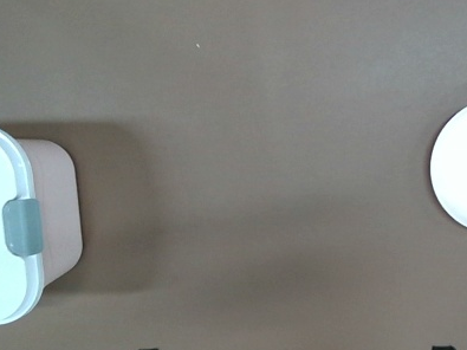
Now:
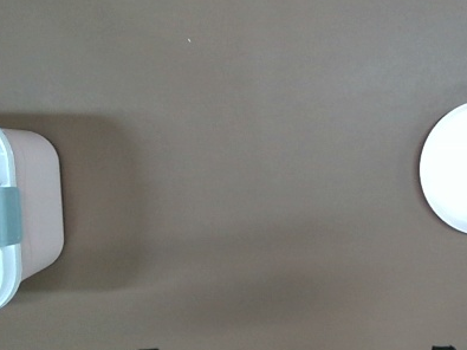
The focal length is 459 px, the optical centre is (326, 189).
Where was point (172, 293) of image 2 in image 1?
[188, 295]
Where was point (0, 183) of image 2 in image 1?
[20, 196]
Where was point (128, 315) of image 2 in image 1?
[147, 316]
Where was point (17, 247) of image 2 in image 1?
[38, 256]
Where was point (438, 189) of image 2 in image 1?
[449, 188]
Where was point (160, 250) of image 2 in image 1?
[176, 253]
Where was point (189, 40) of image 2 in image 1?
[198, 45]
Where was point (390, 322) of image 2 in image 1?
[404, 319]
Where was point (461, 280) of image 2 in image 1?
out of view
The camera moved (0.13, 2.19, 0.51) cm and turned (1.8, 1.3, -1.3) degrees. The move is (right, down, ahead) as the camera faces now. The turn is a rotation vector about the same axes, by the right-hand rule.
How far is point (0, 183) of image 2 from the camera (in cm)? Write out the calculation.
Match in image 1: (20, 196)
Lens distortion: small
Corrected for the turn = (20, 196) rotated by (-1.8, -1.3, 1.3) degrees = (4, 203)
Parallax in y = 203 - 183 = 20 px
Pixels from centre = 203 - 189 = 14 px
Depth = (focal length * move down - pixels from centre * move ahead) / parallax = (459 * 2.19 - 14 * 0.51) / 20 = (1005.21 - 7.14) / 20 = 998.07 / 20 = 49.9 cm
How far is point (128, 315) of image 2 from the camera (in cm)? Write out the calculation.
Match in image 1: (147, 316)
Lens distortion: small
Corrected for the turn = (147, 316) rotated by (-1.8, -1.3, 1.3) degrees = (130, 329)
Parallax in y = 329 - 315 = 14 px
Pixels from centre = 329 - 189 = 140 px
Depth = (focal length * move down - pixels from centre * move ahead) / parallax = (459 * 2.19 - 140 * 0.51) / 14 = (1005.21 - 71.4) / 14 = 933.81 / 14 = 66.7 cm
